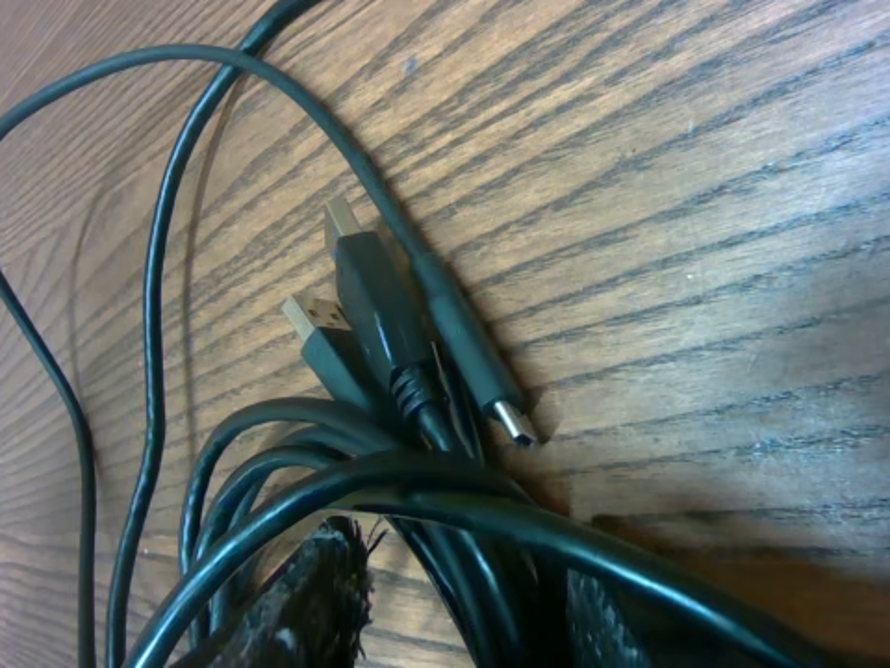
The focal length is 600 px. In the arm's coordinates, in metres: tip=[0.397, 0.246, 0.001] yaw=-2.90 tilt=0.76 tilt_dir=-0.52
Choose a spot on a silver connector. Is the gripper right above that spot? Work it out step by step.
Silver connector: at (514, 423)
Going straight down, the gripper lands at: (473, 551)
Error right in the picture ≈ 0.003 m
Error up in the picture ≈ 0.020 m
Picture right, in the arm's axes = (cos(yaw), sin(yaw)) = (cos(-2.90), sin(-2.90)) = (-0.971, -0.239)
Picture up, in the arm's axes = (-sin(yaw), cos(yaw)) = (0.239, -0.971)
Move = error right × picture right + error up × picture up = 0.003 × (-0.971, -0.239) + 0.020 × (0.239, -0.971) = (0.002, -0.020) m
Target = tip + move = (0.397, 0.246) + (0.002, -0.020) = (0.399, 0.226) m
Distance to move = √(0.002² + (-0.020)²) = 0.02010 m
Lined up (within 0.02 m)? 0.02010 ≥ 0.02, so no
